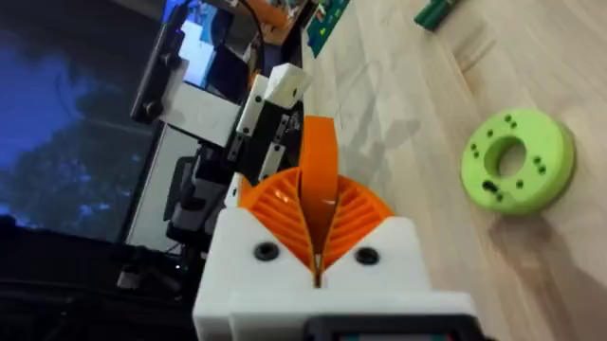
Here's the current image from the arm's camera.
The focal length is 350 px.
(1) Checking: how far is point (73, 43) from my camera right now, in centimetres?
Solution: Roughly 284.4 centimetres from the viewpoint.
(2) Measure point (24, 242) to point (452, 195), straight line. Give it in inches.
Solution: Best guess: 76.3 inches.
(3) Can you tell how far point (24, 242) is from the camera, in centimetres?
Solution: Point (24, 242) sits about 159.4 centimetres away.
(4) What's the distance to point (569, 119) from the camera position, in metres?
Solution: 0.274 metres from the camera.
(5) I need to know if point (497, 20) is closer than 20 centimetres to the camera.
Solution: no
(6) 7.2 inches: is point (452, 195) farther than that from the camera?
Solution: yes
